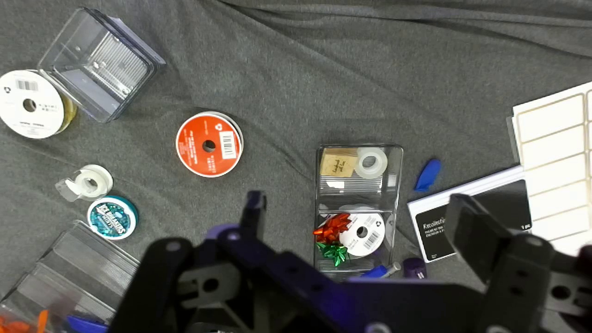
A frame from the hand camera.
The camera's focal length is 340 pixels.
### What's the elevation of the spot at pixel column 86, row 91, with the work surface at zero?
2.1 inches.

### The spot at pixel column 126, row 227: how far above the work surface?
0.8 inches.

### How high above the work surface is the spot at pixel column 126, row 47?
0.8 inches.

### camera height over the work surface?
21.0 inches.

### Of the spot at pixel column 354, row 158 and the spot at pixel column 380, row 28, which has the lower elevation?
The spot at pixel column 380, row 28.

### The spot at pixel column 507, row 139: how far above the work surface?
0.0 inches.

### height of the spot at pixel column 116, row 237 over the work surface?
0.9 inches.

